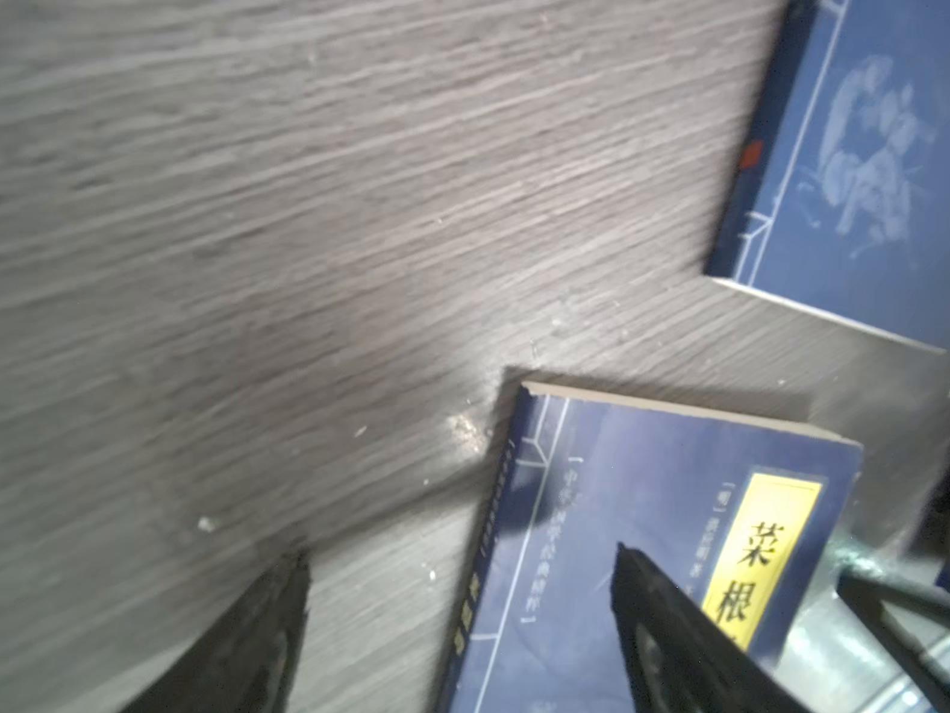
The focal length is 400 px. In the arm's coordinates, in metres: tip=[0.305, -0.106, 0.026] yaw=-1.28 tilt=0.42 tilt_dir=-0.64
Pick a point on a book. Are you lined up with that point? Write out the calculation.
Book: at (721, 490)
Spot straight below the gripper: (437, 539)
Error right in the image ≈ 0.087 m
Error up in the image ≈ 0.003 m
Image right, in the arm's axes = (cos(yaw), sin(yaw)) = (cos(-1.28), sin(-1.28)) = (0.287, -0.958)
Image up, in the arm's axes = (-sin(yaw), cos(yaw)) = (0.958, 0.287)
Move = error right × image right + error up × image up = 0.087 × (0.287, -0.958) + 0.003 × (0.958, 0.287) = (0.028, -0.082) m
Goal = tip + move = (0.305, -0.106) + (0.028, -0.082) = (0.333, -0.188) m
Length of the move = √(0.028² + (-0.082)²) = 0.087 m
Lined up (within 0.02 m)? 0.087 ≥ 0.02, so no
